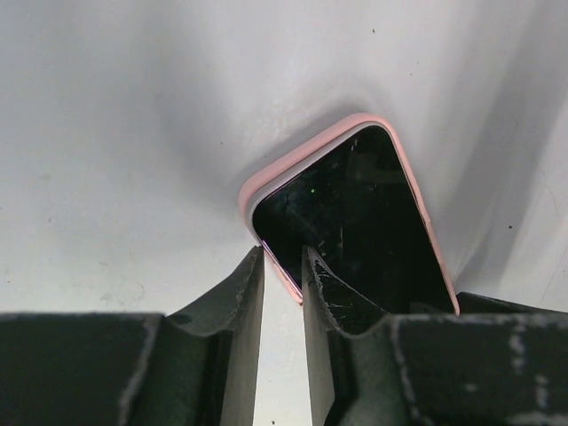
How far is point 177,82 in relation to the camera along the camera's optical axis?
0.409 feet

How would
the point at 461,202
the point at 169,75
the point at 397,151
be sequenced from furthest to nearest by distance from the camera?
the point at 461,202
the point at 397,151
the point at 169,75

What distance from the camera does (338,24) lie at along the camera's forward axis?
132mm

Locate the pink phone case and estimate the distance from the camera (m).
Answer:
[291, 161], 0.142 m

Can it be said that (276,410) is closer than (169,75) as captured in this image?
No

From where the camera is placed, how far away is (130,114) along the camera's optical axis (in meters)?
0.124

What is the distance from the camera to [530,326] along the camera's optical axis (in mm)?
33

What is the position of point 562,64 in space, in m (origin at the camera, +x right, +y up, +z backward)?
(0.136, 0.073, -0.165)

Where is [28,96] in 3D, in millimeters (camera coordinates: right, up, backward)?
(-85, 39, -115)

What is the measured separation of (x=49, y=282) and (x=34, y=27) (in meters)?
0.093

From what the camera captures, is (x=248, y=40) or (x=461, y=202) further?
(x=461, y=202)

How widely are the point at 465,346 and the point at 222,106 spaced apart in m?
0.121

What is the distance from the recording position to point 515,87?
0.163 meters

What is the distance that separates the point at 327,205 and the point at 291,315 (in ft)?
0.221

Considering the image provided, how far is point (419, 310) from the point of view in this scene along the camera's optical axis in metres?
0.177

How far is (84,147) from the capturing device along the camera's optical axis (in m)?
0.125

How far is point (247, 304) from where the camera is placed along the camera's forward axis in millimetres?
90

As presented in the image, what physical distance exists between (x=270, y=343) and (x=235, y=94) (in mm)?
124
